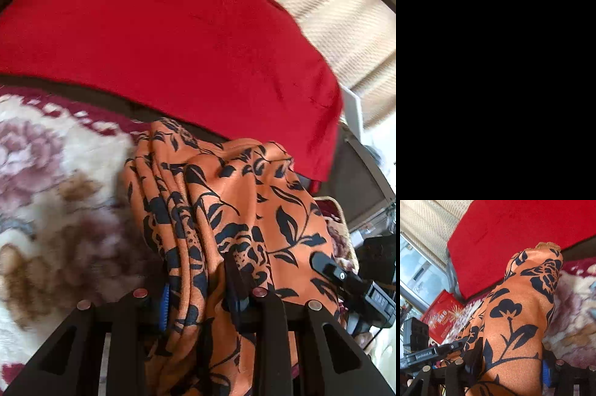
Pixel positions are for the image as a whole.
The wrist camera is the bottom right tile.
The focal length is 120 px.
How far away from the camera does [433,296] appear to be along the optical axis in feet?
4.58

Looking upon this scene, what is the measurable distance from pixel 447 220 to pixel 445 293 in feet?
2.69

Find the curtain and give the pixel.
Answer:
(427, 210)

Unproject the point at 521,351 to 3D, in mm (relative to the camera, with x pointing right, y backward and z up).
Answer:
(17, -78, -39)

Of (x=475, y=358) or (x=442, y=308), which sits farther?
(x=442, y=308)

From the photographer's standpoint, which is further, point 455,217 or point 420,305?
point 420,305

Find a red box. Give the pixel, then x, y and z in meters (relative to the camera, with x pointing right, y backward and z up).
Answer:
(442, 317), at (-0.389, -0.737, -0.131)

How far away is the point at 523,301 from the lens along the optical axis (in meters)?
0.10

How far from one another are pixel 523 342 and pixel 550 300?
5.8 cm

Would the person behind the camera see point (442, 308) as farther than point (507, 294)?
Yes

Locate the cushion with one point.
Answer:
(543, 214)

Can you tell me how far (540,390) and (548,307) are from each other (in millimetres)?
81

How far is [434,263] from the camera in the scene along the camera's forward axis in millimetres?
1418

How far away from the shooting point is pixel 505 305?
10.3 centimetres

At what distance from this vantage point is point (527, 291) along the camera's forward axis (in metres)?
0.11

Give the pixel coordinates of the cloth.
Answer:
(517, 319)

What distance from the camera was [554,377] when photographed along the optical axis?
57mm

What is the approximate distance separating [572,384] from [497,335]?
0.217 feet

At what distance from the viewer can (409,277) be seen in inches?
48.17

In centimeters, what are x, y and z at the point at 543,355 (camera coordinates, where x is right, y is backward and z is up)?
(3.7, -8.2, -4.7)

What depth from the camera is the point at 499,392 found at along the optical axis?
6.2 centimetres
